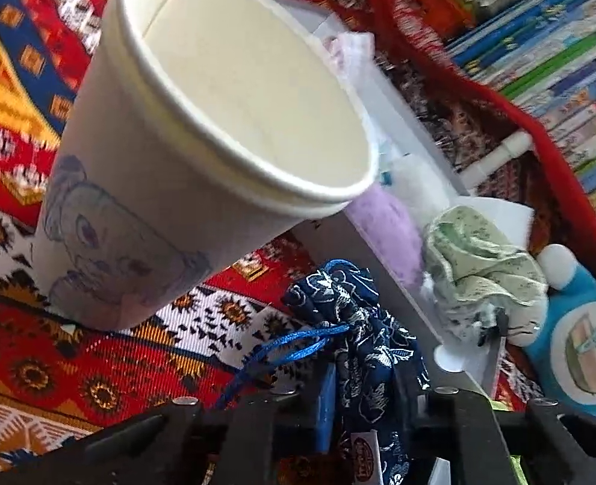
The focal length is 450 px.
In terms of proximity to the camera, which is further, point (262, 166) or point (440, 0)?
point (440, 0)

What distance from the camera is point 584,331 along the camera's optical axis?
334 millimetres

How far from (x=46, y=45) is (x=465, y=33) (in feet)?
1.476

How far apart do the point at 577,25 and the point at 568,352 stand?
14.31 inches

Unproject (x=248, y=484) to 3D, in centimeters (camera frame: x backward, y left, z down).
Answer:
(-6.4, 0.9, 3.8)

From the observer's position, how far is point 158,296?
11.8cm

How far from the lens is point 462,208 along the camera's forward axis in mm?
270

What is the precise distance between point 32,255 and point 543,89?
1.729ft

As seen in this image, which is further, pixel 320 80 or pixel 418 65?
pixel 418 65

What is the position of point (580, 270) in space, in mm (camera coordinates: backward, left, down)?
(-360, -262, 24)

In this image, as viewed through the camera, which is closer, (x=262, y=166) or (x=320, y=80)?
(x=262, y=166)

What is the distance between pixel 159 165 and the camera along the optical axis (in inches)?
3.16

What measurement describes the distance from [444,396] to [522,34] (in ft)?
1.585

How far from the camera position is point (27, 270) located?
12.9 cm

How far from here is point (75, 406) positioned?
11.7 centimetres

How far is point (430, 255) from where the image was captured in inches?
9.22

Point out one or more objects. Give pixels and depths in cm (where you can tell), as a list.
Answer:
- white paper cup (202, 154): 7.5 cm
- dark blue floral pouch (365, 317)

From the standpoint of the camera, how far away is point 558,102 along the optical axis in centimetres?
44.8
